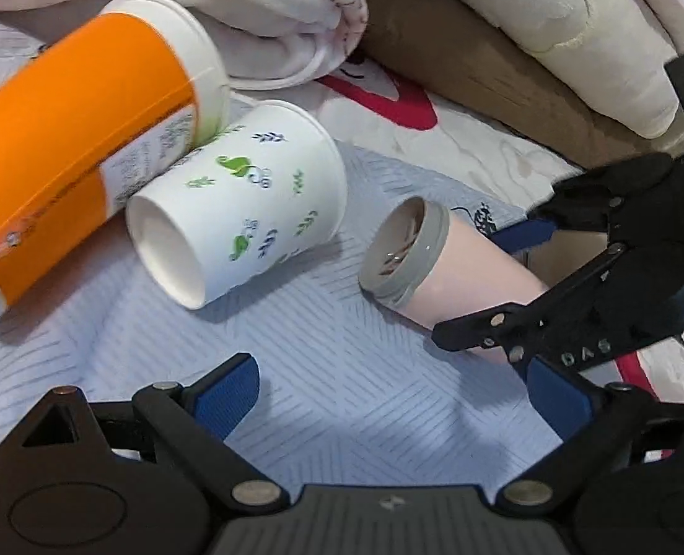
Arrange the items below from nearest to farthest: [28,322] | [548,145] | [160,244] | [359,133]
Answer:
[28,322]
[160,244]
[359,133]
[548,145]

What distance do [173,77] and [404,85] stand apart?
0.356 meters

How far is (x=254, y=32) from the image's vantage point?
0.844ft

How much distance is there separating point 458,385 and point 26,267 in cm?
22.9

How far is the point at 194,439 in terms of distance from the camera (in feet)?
0.267

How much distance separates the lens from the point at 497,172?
1.564 feet

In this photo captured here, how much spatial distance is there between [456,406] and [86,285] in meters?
0.202

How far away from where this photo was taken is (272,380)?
0.201m

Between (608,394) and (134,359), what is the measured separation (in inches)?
6.47

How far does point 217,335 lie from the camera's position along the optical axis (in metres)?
0.196

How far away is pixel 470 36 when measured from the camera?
1.347 feet

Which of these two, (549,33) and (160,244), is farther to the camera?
(549,33)

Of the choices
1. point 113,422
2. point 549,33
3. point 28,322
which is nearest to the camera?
point 113,422

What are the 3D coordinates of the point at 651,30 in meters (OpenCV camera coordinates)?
(0.392, -0.317, 0.430)

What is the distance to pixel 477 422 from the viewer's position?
25.6 centimetres

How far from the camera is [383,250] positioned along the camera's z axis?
246 mm

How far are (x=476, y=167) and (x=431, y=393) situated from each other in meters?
0.288

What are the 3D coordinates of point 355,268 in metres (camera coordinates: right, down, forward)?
(0.008, -0.005, 0.264)

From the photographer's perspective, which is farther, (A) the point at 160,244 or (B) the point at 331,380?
(B) the point at 331,380

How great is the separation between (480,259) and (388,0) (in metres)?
0.276

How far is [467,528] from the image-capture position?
51 mm

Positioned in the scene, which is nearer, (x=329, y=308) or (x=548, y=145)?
(x=329, y=308)

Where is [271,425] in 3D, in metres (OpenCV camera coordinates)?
(-0.031, 0.063, 0.189)
